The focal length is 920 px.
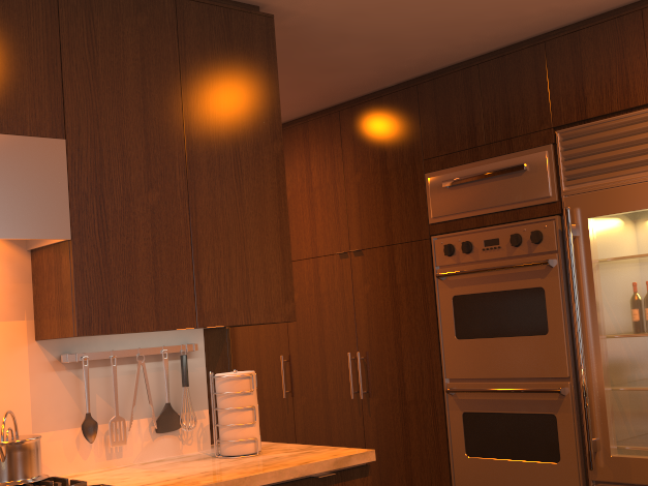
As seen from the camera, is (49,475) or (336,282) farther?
(336,282)

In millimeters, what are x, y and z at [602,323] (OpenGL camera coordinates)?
(1185, -341, -3891)

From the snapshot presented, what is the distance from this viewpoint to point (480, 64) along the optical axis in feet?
14.4

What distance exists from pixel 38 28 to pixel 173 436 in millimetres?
1507

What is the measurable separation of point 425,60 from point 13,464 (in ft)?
8.90

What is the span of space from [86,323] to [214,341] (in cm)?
89

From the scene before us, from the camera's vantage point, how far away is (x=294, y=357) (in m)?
5.43

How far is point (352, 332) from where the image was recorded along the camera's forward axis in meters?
5.05

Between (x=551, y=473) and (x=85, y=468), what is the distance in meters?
2.07

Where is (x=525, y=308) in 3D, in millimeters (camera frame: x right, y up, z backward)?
(921, -300, -4174)

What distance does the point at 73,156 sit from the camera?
292cm

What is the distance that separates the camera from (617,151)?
384 cm

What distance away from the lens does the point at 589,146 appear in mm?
3942

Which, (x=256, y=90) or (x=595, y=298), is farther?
(x=595, y=298)

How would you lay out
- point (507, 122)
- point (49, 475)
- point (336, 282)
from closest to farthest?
1. point (49, 475)
2. point (507, 122)
3. point (336, 282)

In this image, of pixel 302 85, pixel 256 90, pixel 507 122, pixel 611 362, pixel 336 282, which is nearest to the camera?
pixel 256 90

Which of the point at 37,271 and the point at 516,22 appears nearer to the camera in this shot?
the point at 37,271

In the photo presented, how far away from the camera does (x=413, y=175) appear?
15.5ft

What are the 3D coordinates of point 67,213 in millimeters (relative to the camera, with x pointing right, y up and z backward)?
(-801, 92, -2873)

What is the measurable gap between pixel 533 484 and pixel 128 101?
2479 millimetres

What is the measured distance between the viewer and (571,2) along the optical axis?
377 centimetres

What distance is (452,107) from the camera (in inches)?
178

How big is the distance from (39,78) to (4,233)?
51 centimetres
